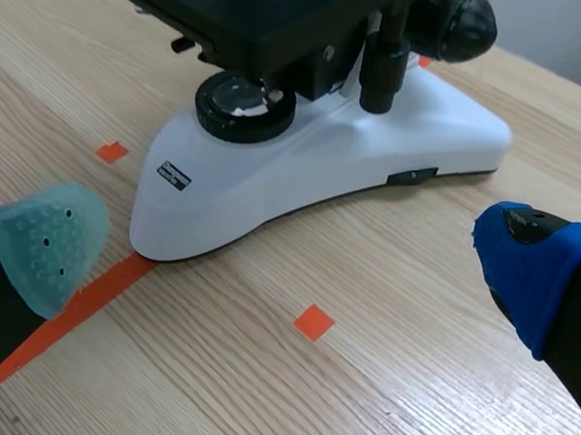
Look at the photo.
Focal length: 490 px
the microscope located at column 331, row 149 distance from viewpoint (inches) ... 13.1
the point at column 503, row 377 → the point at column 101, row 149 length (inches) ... 13.5
